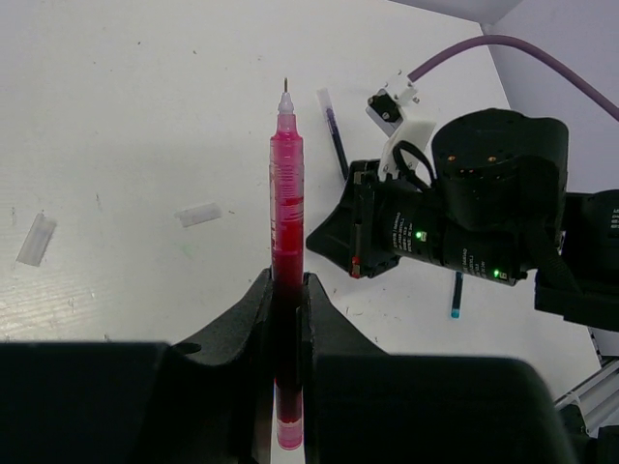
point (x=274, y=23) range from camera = 0.50 m
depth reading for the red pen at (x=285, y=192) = 0.10 m
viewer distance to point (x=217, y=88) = 0.43 m
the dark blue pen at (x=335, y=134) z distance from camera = 0.50 m
